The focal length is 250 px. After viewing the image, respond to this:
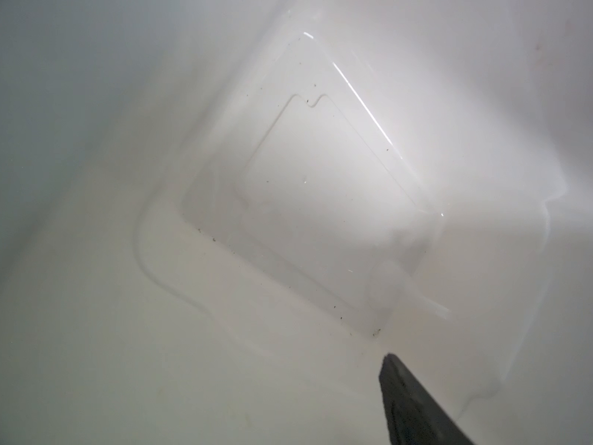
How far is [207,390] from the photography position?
0.657 feet

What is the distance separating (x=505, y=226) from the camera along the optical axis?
0.856ft

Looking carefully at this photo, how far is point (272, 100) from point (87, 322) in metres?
0.203

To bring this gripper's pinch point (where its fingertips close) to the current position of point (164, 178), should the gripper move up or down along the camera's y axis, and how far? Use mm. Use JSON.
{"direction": "up", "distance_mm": 82}

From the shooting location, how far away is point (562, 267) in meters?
0.222

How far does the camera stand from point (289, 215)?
22.6cm

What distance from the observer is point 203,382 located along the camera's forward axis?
0.201 meters

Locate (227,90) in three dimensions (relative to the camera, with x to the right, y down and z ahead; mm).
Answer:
(-52, -91, 187)

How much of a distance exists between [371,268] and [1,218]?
0.295 metres

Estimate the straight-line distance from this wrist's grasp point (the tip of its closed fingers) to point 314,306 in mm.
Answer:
164

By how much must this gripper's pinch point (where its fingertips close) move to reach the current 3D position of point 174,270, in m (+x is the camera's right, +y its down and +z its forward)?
(-0.094, -0.018, 0.099)

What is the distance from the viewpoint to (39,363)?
16.3 cm

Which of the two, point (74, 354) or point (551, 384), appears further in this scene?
point (551, 384)

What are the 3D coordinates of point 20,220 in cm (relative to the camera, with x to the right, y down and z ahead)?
(-16.6, -0.1, 15.1)

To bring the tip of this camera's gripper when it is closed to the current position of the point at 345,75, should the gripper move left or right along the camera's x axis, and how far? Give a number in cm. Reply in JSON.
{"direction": "right", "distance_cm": 4.6}

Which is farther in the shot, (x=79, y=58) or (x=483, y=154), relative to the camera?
(x=483, y=154)

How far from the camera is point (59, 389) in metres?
0.169

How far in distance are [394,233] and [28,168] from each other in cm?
30.9

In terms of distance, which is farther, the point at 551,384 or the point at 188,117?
the point at 551,384

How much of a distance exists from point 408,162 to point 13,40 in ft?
1.025

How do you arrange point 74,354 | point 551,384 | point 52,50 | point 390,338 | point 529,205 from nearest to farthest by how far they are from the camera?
point 52,50
point 74,354
point 551,384
point 529,205
point 390,338

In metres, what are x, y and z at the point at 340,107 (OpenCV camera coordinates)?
(0.040, -0.099, 0.231)

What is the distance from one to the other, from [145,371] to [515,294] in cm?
34.2

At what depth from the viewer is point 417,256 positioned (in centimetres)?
31.2

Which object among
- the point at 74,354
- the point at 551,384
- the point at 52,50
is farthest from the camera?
the point at 551,384

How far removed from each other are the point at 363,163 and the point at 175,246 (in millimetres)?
186

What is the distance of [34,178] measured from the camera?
0.151 m
